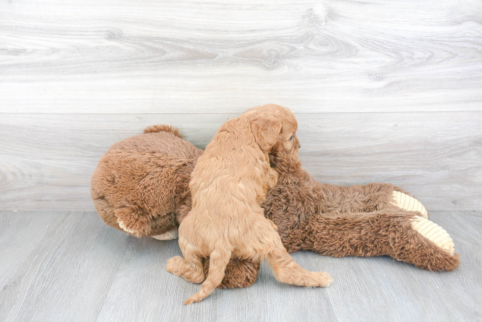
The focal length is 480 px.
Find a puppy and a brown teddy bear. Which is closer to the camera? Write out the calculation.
Puppy: at (238, 203), depth ≈ 85.9 cm
Brown teddy bear: at (291, 205), depth ≈ 100.7 cm
Depths: 85.9 < 100.7
Answer: puppy
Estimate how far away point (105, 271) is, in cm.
96.0
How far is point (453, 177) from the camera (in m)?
1.156
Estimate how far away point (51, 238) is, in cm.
108.1
